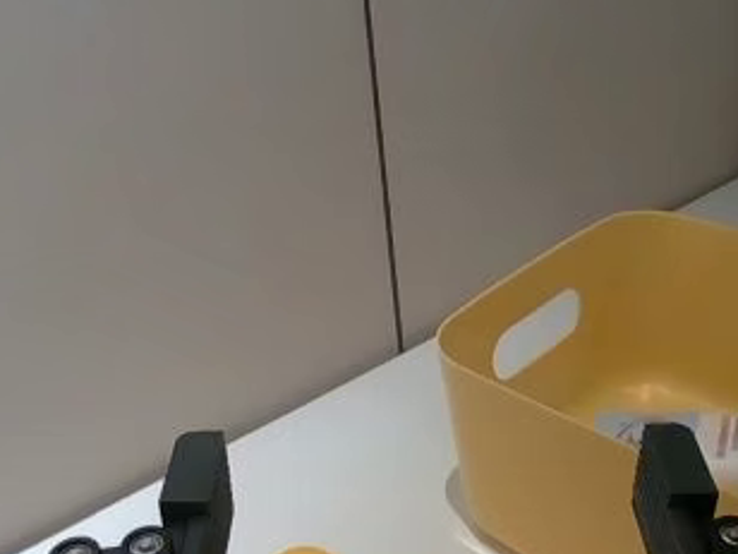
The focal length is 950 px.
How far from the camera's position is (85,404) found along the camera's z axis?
0.53 meters

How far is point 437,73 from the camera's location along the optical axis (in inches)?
24.41

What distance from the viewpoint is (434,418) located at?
1.993 feet

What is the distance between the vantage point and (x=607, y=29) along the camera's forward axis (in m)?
0.71

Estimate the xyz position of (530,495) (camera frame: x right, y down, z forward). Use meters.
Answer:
(0.075, 0.101, 0.428)

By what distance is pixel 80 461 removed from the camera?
21.06 inches

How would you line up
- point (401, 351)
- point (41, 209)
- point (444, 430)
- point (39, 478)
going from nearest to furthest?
point (41, 209)
point (39, 478)
point (444, 430)
point (401, 351)

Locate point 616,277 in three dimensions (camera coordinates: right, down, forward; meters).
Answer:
(0.148, 0.000, 0.559)

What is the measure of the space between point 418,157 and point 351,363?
15.0cm

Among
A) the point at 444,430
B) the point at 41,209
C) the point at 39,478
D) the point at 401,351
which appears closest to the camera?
the point at 41,209

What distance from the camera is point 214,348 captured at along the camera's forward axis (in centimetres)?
57.7

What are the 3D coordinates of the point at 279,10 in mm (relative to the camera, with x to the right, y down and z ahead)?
(-49, -144, 529)

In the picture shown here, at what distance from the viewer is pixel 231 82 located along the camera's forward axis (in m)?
0.52

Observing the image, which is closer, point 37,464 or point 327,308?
point 37,464

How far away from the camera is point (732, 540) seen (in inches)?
6.03

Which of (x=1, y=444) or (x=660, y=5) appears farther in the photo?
(x=660, y=5)

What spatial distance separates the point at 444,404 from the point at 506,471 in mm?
186

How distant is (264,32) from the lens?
527 millimetres

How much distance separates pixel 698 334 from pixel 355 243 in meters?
0.22

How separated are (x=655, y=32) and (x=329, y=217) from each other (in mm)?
333

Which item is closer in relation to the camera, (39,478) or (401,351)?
(39,478)

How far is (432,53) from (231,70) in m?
0.15

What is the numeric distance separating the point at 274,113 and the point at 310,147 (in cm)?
3.6
